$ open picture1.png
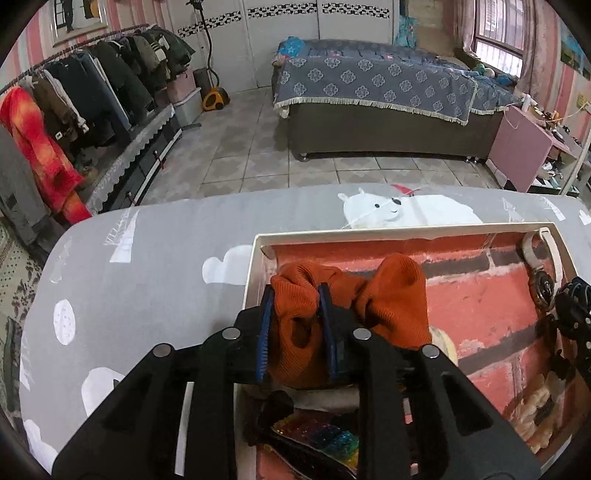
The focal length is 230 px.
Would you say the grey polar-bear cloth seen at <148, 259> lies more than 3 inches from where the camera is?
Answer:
yes
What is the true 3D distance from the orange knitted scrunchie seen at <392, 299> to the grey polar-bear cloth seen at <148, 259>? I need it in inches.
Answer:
8.2 inches
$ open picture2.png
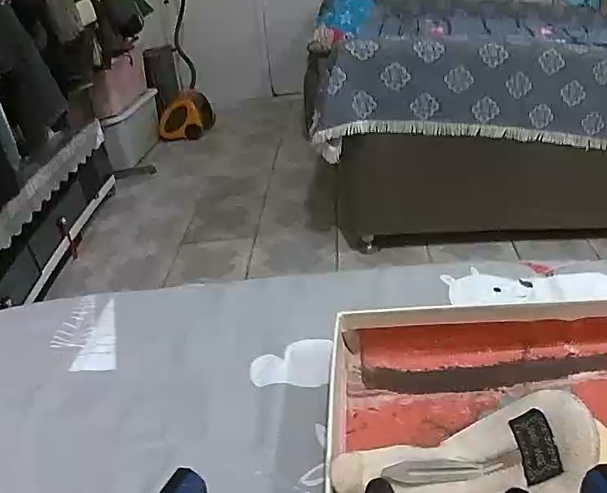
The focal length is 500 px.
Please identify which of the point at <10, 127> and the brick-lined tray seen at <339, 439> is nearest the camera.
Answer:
the brick-lined tray seen at <339, 439>
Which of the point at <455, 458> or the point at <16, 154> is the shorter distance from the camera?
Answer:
the point at <455, 458>
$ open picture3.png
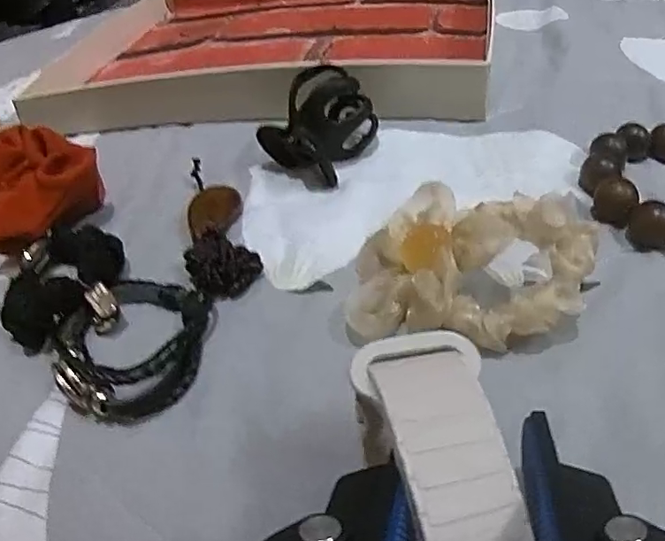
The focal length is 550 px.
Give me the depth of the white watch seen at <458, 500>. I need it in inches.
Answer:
3.4 inches
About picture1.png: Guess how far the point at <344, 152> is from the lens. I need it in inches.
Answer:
60.1 inches
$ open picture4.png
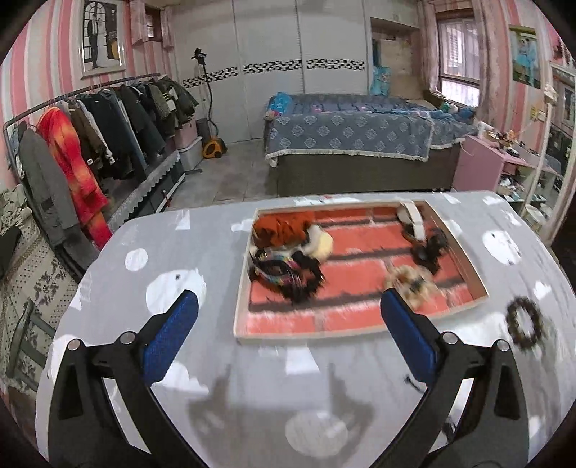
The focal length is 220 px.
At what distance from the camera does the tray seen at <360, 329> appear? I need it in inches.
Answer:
8.0 inches
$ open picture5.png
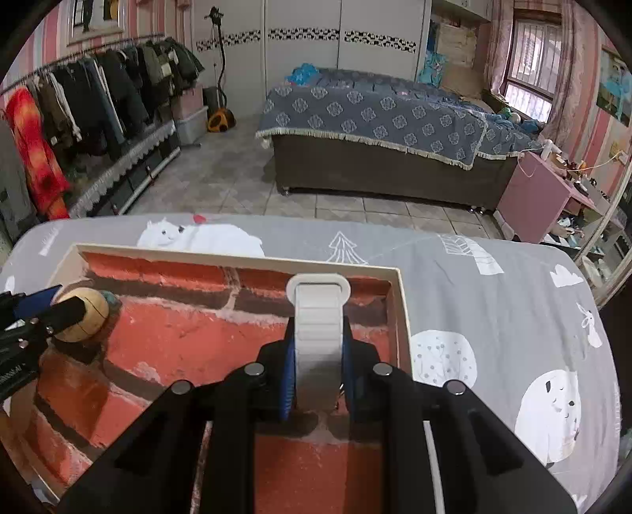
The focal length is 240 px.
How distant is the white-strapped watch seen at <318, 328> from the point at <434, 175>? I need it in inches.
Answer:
59.9 inches
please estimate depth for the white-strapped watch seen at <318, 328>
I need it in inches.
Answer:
4.0 inches
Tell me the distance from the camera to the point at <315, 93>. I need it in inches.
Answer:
40.2 inches
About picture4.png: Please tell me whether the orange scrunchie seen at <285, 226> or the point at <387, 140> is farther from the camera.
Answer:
the point at <387, 140>
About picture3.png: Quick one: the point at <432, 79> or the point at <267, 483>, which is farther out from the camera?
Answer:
the point at <432, 79>
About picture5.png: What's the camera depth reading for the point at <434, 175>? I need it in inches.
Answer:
52.0 inches
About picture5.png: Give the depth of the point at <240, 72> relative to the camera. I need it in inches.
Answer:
91.4 inches
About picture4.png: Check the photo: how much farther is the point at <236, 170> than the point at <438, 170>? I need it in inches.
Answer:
35.8 inches
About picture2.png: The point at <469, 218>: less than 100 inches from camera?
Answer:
yes
